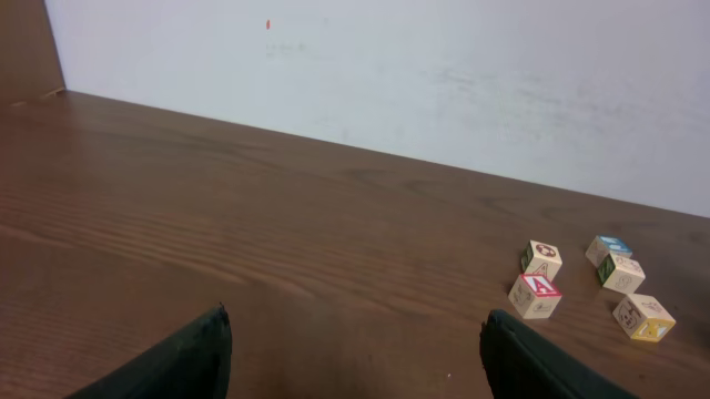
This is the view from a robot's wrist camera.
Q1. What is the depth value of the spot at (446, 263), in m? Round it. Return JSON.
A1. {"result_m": 0.39}

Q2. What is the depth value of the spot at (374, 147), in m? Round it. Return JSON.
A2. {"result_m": 0.61}

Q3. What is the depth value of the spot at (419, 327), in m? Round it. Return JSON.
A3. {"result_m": 0.31}

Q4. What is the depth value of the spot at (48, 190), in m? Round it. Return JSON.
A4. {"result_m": 0.38}

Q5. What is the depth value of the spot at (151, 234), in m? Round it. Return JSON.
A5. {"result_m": 0.35}

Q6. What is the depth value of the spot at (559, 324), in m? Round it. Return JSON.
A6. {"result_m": 0.34}

